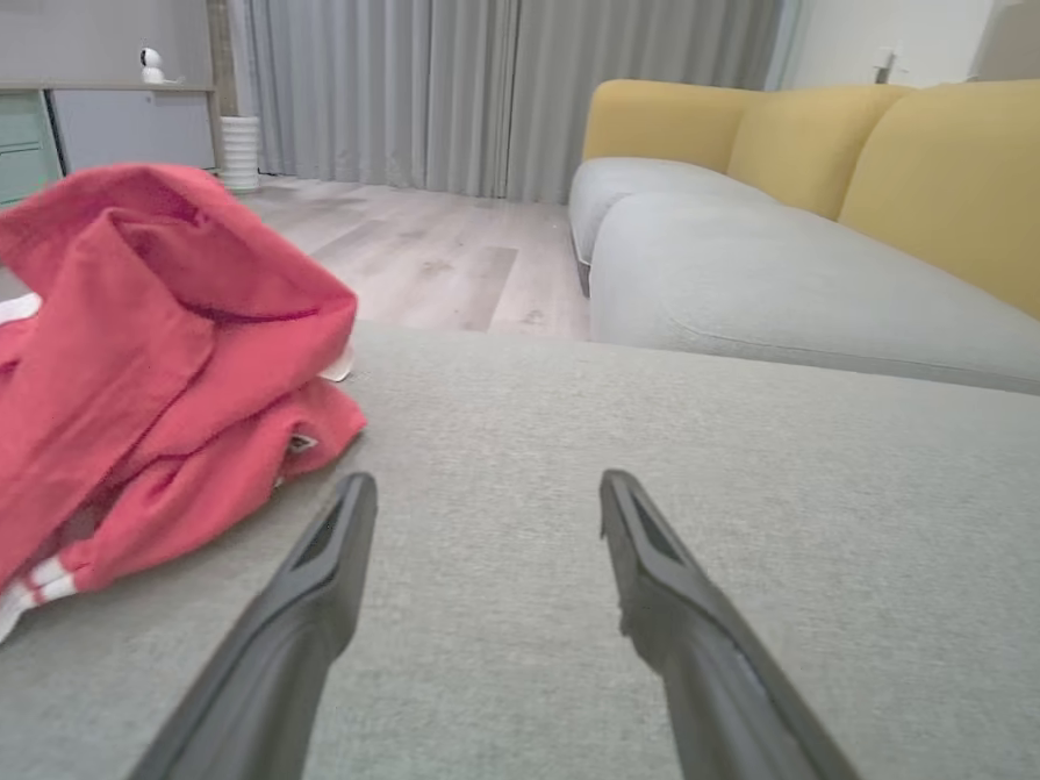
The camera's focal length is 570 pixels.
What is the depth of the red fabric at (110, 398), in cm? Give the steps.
Real span ≈ 13.4 cm
Edge pixels: (32, 198), (172, 556)
Span in the image = √((172 - 32)² + (556 - 198)²) = 384 px
Depth = focal length × real span / span in the image = 570 × 13.4 / 384 = 19.9 cm
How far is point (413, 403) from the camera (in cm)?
32.5
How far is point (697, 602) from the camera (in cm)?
7.5
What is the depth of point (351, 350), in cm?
36.4
